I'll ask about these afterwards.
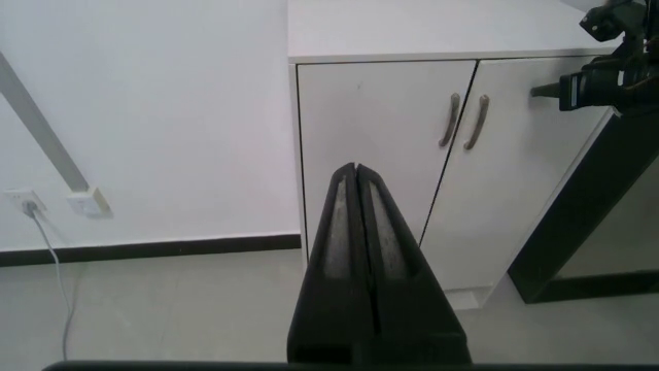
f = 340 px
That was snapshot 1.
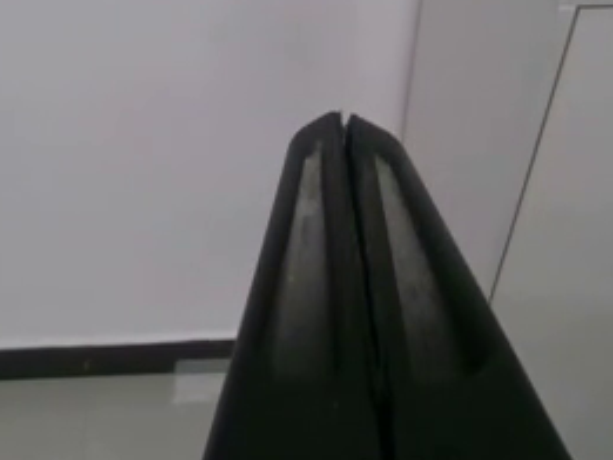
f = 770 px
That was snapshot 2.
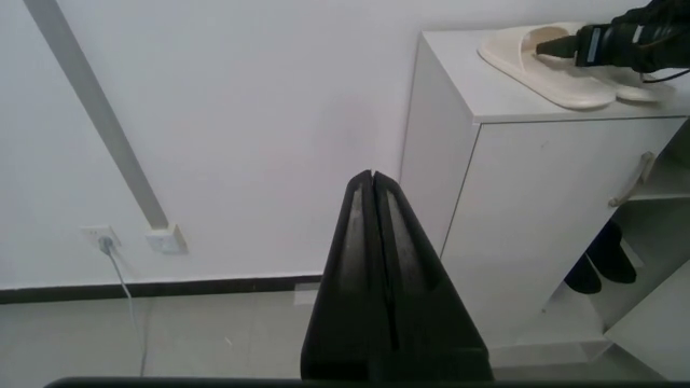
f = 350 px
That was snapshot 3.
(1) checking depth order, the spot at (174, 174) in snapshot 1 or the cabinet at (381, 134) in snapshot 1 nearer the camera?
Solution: cabinet at (381, 134) in snapshot 1
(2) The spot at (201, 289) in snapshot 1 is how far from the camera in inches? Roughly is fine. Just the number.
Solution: 38
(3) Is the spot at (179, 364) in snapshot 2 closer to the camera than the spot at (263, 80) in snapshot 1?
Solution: No.
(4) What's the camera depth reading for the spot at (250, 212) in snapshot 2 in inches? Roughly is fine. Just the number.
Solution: 33
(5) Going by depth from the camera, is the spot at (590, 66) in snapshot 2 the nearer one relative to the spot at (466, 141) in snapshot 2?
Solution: Yes.
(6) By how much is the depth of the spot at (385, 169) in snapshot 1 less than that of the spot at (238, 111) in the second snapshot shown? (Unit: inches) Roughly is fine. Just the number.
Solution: 7
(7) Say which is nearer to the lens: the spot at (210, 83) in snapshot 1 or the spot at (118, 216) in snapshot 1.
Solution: spot at (210, 83) in snapshot 1
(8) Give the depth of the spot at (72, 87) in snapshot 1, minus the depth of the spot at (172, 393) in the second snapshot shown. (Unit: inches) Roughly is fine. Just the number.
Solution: -14
